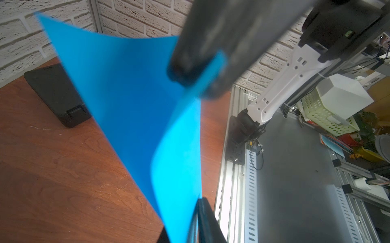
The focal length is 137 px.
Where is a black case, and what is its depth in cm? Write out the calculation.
Location: (54, 92)
Opposite edges: (40, 67), (75, 126)
Apparent span = √((75 - 40)² + (126 - 67)²) = 69 px
Physical span ≈ 19.9 cm
Distance = focal length · physical span / apparent span = 137 · 19.9 / 69 = 39.5 cm
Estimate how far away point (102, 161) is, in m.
0.366
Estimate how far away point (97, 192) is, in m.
0.329
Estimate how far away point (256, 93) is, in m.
0.710
